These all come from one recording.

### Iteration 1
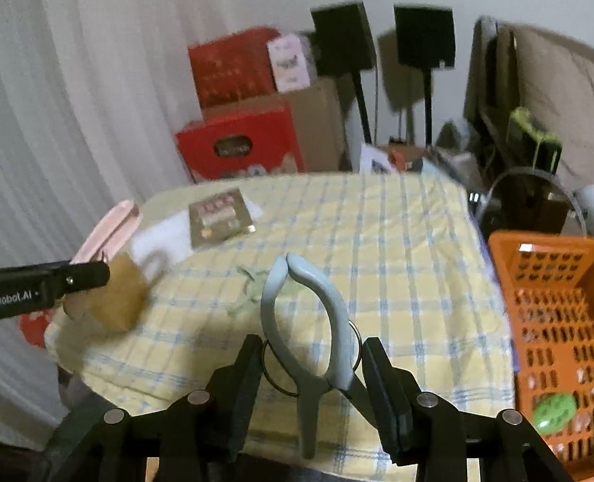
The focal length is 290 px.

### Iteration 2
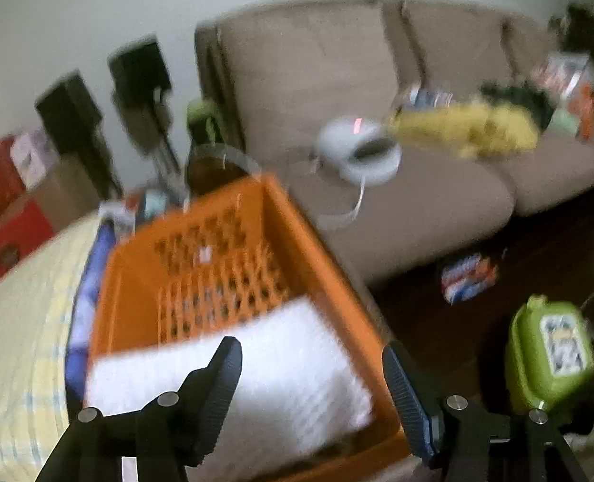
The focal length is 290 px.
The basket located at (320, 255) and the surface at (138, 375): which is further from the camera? basket located at (320, 255)
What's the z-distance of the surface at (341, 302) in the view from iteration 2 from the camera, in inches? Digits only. 7.5
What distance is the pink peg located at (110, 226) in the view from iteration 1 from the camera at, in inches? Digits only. 7.7
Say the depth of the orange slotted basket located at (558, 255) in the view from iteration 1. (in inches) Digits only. 11.9
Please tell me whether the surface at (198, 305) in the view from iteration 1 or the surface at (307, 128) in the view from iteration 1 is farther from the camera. surface at (307, 128) in the view from iteration 1
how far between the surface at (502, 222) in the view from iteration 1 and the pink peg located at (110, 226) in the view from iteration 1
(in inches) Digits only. 25.5
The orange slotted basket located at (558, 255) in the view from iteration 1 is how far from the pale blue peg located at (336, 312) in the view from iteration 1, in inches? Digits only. 16.1
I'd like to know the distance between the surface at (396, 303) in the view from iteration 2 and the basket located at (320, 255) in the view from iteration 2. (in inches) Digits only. 25.9
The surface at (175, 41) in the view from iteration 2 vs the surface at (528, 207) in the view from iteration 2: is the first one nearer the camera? nope
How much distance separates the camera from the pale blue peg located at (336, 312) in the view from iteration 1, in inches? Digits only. 4.7
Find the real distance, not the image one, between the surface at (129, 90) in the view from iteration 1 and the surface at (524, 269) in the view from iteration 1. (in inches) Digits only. 32.2
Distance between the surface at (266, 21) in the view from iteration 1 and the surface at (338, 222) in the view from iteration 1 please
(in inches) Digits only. 37.6
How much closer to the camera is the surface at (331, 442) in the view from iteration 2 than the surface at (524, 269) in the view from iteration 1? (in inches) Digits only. 7.3
